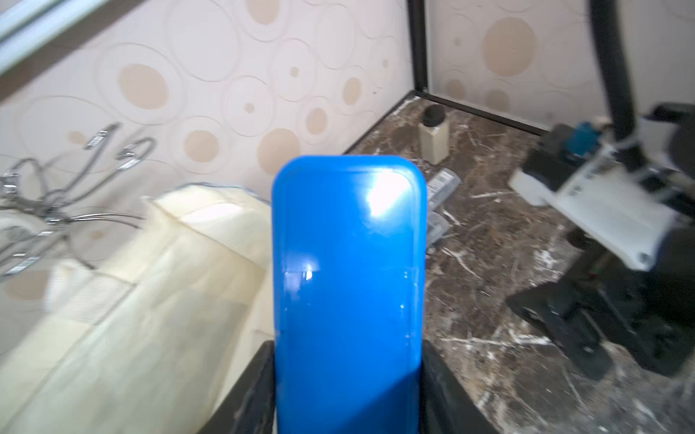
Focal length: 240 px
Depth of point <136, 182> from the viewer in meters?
0.412 m.

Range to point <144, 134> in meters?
0.387 m.

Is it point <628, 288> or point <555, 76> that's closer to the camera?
Point <628, 288>.

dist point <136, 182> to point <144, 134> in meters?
0.081 m.

